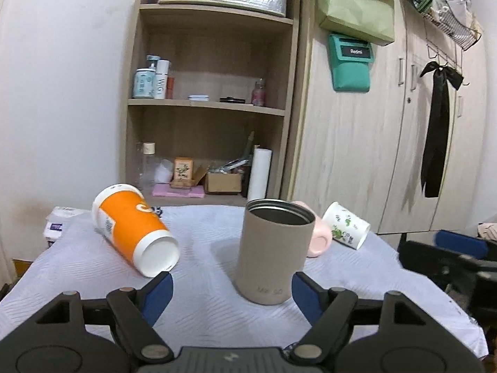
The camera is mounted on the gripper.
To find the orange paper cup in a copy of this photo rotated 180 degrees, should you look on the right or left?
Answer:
right
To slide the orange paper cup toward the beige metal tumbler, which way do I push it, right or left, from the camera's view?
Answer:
right
